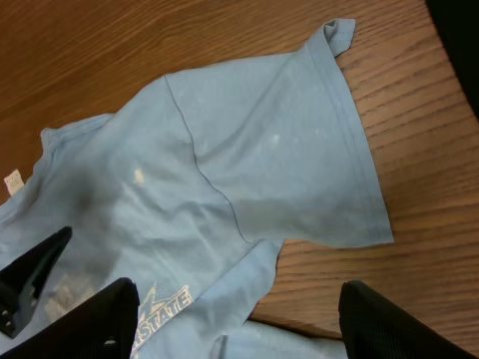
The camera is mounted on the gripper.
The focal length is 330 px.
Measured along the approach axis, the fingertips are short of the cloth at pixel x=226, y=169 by 0.190m.
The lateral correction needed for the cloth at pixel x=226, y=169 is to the left.
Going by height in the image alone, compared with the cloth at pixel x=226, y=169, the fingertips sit lower.
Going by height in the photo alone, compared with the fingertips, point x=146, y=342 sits lower.
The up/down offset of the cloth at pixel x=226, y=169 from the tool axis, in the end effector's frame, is 0.040m down.
